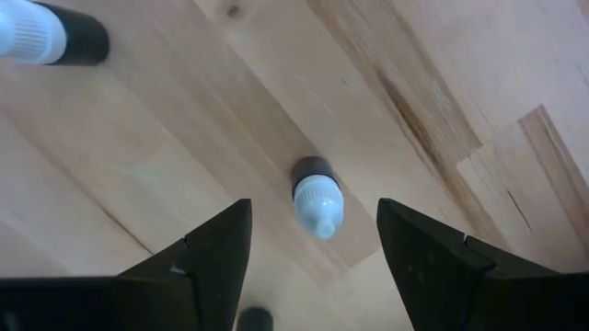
Between the point at (382, 167) and the white cap near (317, 199), which is at greater depth? Answer in a sentence.

Between the point at (382, 167) and the white cap near (317, 199), the greater distance from the camera belongs to the point at (382, 167).

How far away does the point at (205, 227) sit from the point where this was shot? Answer in a sentence.

In camera coordinates, the point at (205, 227) has a depth of 8.1 cm.

Please report the distance between the lens and the point at (167, 134). Answer in a sentence.

The depth of the point at (167, 134) is 12.9 cm.

Which of the point at (492, 307) and the point at (479, 108) is at the front, depth-wise? Answer in a sentence.

The point at (492, 307) and the point at (479, 108) differ in depth, and the closer of them is the point at (492, 307).

Could you estimate how far the point at (15, 181) is from the camera? Answer in a sentence.

The camera sees the point at (15, 181) at a depth of 13.4 cm.

For this image, determine the depth of the point at (539, 240). Answer in a sentence.

The image puts the point at (539, 240) at a depth of 14.9 cm.

Now find how far the white cap near (317, 199) is from the point at (15, 181). Answer in a sentence.

The point at (15, 181) and the white cap near (317, 199) sit about 13.8 cm from each other.

